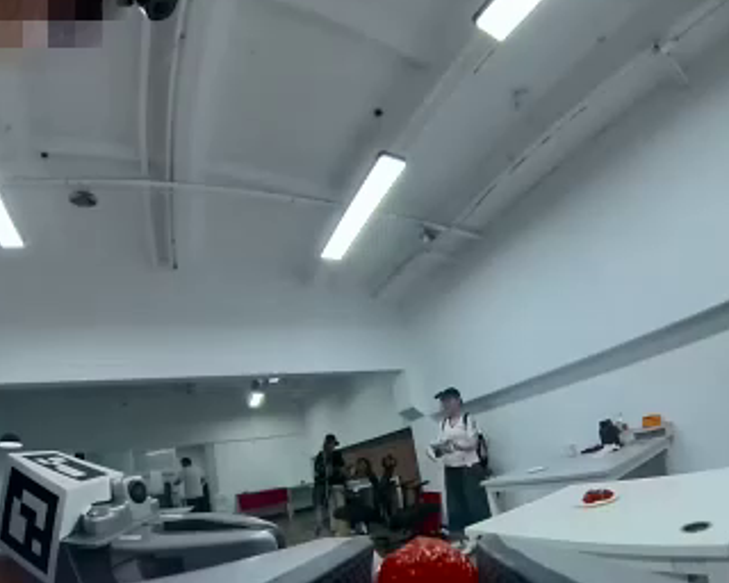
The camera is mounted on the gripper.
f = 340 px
The picture puts pixel <525, 326> at a depth of 2.90 m.
Between pixel <559, 436> and pixel <285, 317>, the one more in the foreground is pixel <559, 436>.
Pixel <723, 244> is at a depth of 1.48 m.
Taking depth into account, pixel <222, 304> and pixel <395, 422> are 2.99 m apart.
The distance from the camera to pixel <276, 365> is 3.73 m.
The camera sees pixel <395, 422> at a depth of 4.98 m.
The range from the camera to pixel <222, 304> is 3.83 m.
The distance of pixel <285, 317> from pixel <525, 326> is about 2.64 m.
